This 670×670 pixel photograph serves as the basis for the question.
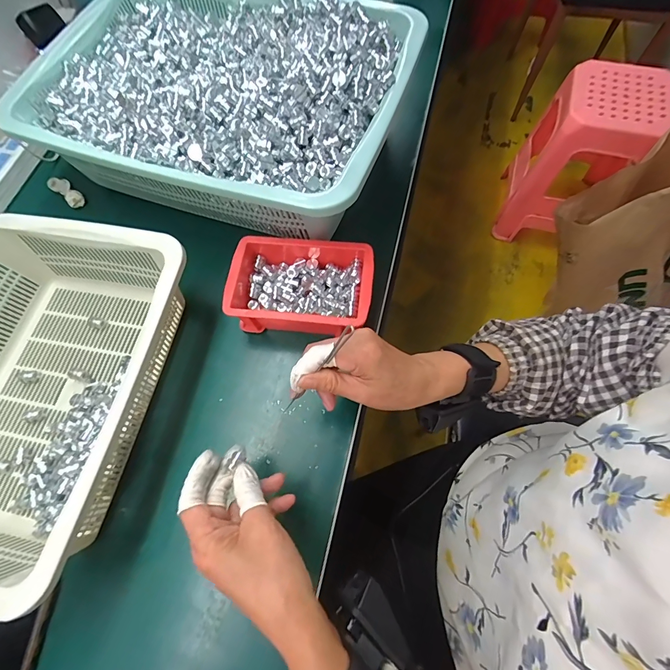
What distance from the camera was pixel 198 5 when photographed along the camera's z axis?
50.8 centimetres

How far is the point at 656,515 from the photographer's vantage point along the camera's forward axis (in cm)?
20.0

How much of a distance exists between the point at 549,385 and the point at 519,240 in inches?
47.10

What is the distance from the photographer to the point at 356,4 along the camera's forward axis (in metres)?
0.420

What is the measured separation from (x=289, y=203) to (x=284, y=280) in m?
0.105

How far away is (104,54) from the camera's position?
1.539ft

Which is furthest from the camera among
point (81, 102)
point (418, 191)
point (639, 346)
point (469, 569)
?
point (418, 191)

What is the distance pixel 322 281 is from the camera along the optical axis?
40.5cm

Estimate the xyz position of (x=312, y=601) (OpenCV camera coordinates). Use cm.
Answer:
(-1.5, 17.4, 23.6)

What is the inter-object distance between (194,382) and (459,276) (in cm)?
114.6

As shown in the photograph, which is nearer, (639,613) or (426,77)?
(639,613)

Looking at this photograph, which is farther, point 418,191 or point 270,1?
point 418,191

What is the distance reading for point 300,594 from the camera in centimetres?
23.2

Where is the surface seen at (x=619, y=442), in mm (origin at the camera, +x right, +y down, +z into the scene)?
(201, 76, 255)

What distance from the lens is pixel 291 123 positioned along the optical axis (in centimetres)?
37.3

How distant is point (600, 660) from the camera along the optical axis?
7.99 inches

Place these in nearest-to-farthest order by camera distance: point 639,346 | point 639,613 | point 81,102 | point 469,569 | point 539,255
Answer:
point 639,613
point 639,346
point 469,569
point 81,102
point 539,255

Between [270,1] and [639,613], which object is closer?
[639,613]

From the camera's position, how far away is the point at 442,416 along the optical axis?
35.0 cm

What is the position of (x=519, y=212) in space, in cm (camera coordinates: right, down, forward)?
(65.7, -43.7, 128.7)

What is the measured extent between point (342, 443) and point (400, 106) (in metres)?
0.480

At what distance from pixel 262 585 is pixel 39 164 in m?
0.609

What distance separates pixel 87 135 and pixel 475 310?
1216 millimetres
